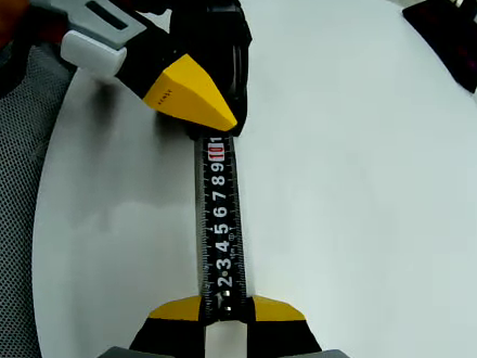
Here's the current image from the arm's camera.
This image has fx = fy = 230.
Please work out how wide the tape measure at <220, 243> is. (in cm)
2.4 cm.
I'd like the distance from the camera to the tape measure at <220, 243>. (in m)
0.120 m.
